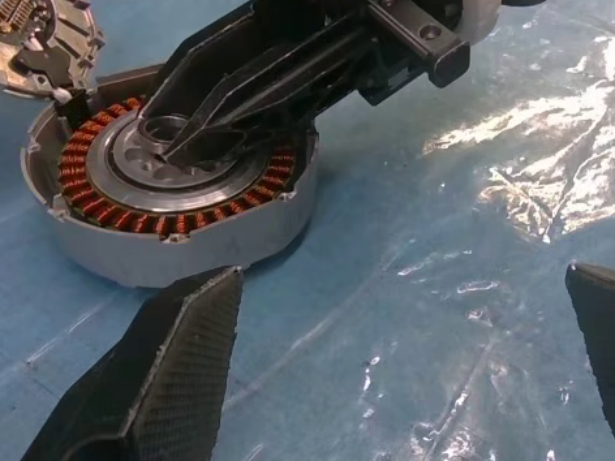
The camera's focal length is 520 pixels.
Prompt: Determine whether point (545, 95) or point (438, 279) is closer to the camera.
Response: point (438, 279)

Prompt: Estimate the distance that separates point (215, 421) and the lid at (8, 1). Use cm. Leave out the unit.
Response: 16.6

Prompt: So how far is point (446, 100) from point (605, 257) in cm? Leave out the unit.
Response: 11.3

